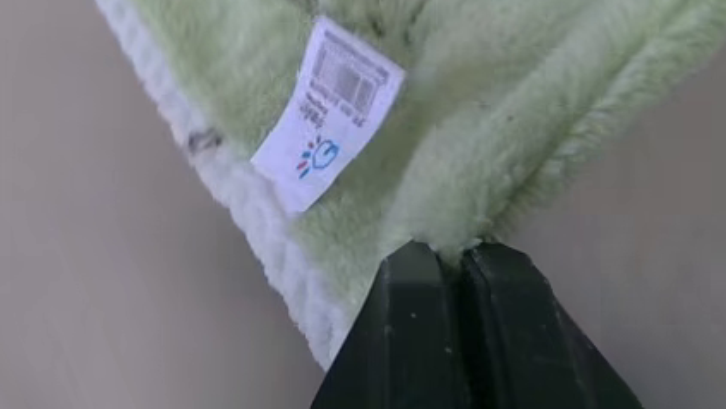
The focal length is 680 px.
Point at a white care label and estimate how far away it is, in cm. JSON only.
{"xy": [328, 115], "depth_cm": 12.3}
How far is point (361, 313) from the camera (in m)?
0.07
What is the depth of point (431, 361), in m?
0.07
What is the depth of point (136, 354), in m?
0.15
